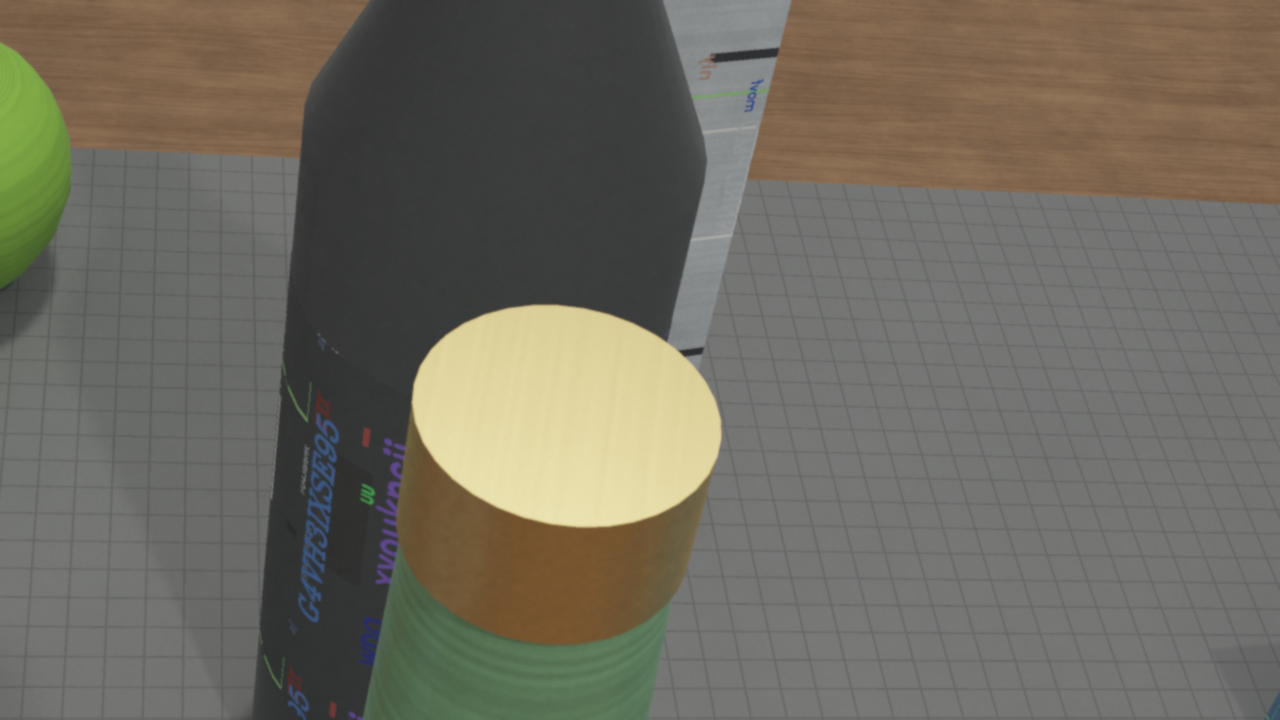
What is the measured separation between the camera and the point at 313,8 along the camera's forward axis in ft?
6.72

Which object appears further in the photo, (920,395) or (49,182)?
(920,395)

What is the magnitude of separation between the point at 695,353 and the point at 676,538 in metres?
0.41

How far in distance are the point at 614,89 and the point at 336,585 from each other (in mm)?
131

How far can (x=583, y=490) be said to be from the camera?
0.729ft

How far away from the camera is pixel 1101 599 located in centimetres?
64.3

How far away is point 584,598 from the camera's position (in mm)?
226

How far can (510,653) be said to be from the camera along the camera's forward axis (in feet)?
0.76

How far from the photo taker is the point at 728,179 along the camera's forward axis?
1.938 ft

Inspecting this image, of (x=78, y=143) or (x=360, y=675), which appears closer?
(x=360, y=675)

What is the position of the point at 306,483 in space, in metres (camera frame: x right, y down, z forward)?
(-0.067, 0.025, 0.477)

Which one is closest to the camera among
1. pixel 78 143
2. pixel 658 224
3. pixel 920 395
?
pixel 658 224

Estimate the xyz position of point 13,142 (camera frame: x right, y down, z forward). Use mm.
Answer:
(-161, -56, 614)

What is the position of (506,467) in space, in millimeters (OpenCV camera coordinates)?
(-12, 10, 223)

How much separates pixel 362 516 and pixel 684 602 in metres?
0.17

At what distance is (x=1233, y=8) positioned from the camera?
2292 millimetres

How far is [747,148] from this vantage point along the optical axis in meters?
0.58

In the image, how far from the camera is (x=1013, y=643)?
0.63m

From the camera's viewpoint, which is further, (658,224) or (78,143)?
(78,143)

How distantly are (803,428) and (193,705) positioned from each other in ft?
0.64

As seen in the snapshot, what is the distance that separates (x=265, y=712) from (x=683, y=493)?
1.094 feet

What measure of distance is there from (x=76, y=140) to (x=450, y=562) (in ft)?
5.61

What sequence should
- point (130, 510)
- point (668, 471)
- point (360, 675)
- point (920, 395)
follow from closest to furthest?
point (668, 471), point (360, 675), point (130, 510), point (920, 395)
